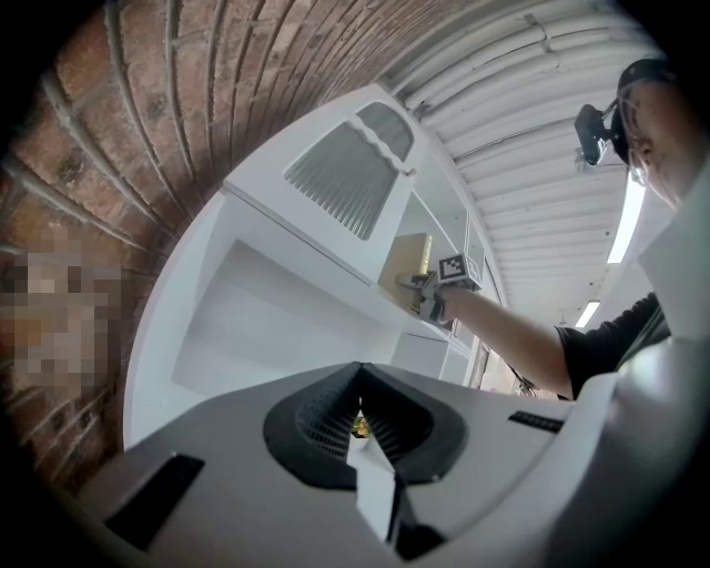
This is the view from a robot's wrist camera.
(1) How far is the spot at pixel (260, 211) to the spot at pixel (243, 223), in cm?
Solution: 10.3
(2) Which would the camera see as farther away: the spot at pixel (432, 362) or the spot at pixel (243, 223)?
Solution: spot at pixel (432, 362)
(3) depth from camera for the spot at pixel (215, 249)
(in cm)
Solution: 26.8
(4) Looking at this photo, what's the depth of the spot at pixel (280, 316), in cm?
Solution: 49.2
(5) Can you tell how far the spot at pixel (247, 176) is from the camera, in cm?
Solution: 18.8
